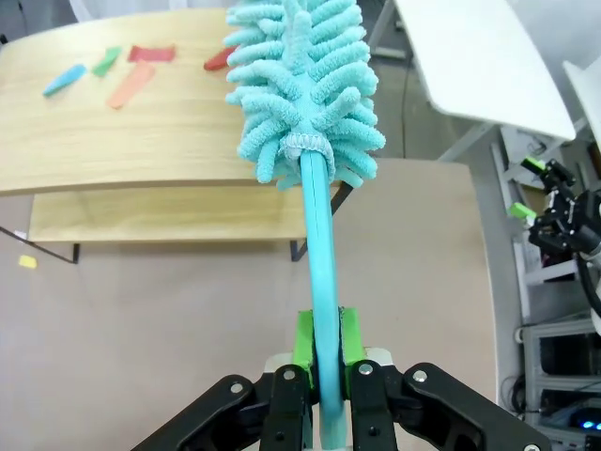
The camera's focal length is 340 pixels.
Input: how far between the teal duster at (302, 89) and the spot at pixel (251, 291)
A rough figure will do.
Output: I get 47 cm.
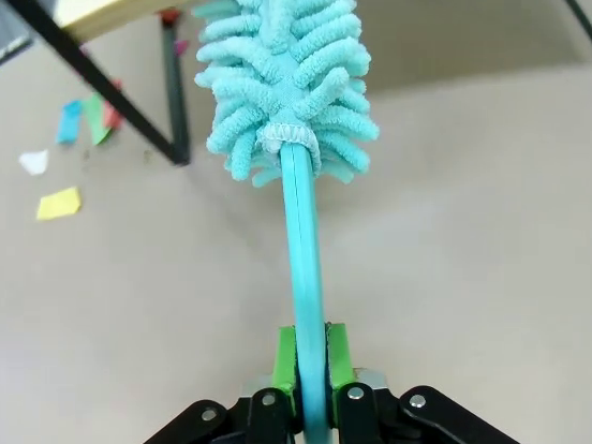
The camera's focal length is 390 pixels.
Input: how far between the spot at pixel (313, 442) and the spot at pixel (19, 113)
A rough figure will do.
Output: I get 39 cm.
